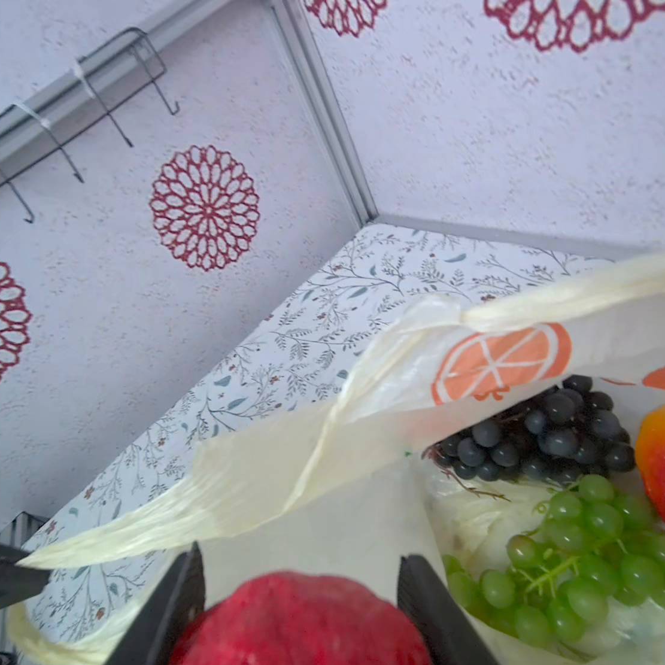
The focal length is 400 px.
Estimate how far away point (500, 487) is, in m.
0.297
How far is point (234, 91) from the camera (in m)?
0.584
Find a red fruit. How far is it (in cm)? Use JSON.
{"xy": [305, 647], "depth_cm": 6.3}
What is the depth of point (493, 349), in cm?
15.7
